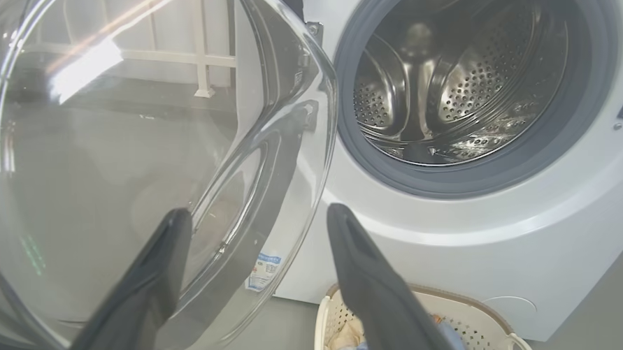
Question: Figure out whether pixel column 546, row 158 or pixel column 440, row 26 is nearer the camera.
Answer: pixel column 546, row 158

Question: Give an estimate of the distance between pixel column 439, row 279 and pixel column 604, row 63. No need to be exact.
Answer: 14 inches

Question: Pixel column 294, row 292 is it farther from camera than pixel column 366, row 8?
Answer: yes

Question: How far does pixel column 439, row 279 lie from the point of view of this shot? No need to be exact.
Answer: 23 inches

